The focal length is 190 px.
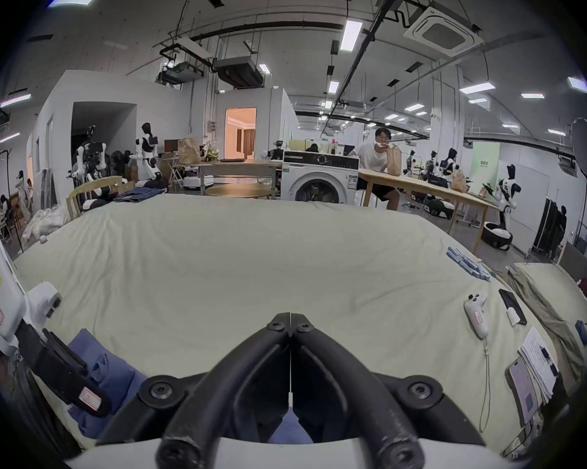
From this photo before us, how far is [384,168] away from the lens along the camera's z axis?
203.2cm

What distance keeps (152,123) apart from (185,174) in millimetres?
2177

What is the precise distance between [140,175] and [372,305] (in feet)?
17.420

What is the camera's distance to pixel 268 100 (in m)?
5.061

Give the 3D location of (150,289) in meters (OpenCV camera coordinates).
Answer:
(-0.292, 0.113, 0.297)

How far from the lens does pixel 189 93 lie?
4306 mm

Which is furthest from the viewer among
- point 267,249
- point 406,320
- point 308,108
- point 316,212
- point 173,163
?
point 308,108

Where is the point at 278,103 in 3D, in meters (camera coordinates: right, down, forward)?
(-0.482, -4.282, 5.102)

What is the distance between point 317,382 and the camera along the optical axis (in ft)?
0.203

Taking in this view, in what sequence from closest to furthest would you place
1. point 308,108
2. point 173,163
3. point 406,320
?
point 406,320
point 173,163
point 308,108

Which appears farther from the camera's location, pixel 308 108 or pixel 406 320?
pixel 308 108

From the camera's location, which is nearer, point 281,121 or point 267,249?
point 267,249

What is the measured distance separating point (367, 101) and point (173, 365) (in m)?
8.652

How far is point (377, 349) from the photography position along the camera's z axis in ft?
0.768

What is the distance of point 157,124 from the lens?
3680mm

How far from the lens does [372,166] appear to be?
2091 mm

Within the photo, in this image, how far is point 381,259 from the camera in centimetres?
48.5

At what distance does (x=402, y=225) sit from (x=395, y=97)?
7966 millimetres

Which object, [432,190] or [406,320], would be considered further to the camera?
[432,190]

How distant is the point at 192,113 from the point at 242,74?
2.075 meters

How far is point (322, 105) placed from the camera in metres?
6.243

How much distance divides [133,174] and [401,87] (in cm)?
923.7

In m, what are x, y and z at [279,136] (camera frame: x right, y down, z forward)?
(-0.447, -3.210, 5.551)
